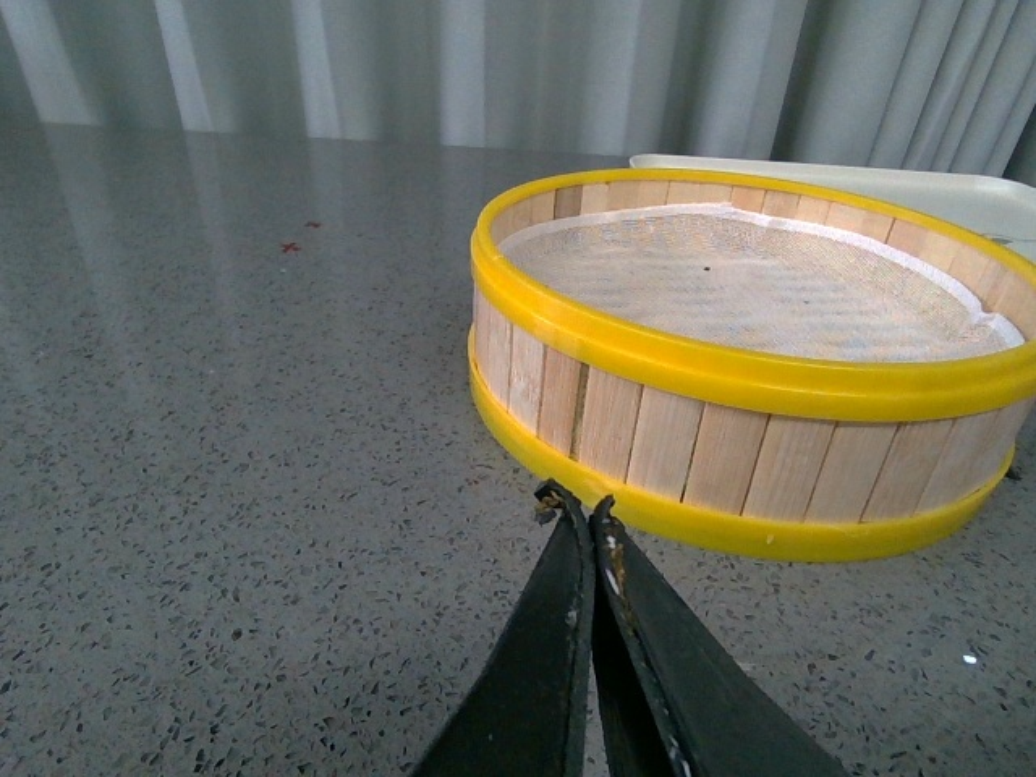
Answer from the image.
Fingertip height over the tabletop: 71mm.
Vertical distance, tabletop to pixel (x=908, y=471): 34mm.
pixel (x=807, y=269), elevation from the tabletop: 31mm.
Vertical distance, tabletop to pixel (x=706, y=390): 56mm.
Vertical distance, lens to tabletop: 142mm.
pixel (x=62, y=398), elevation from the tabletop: 0mm.
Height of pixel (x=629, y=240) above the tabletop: 35mm.
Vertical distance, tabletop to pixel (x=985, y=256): 61mm.
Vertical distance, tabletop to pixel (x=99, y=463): 0mm.
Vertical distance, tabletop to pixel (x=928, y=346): 29mm.
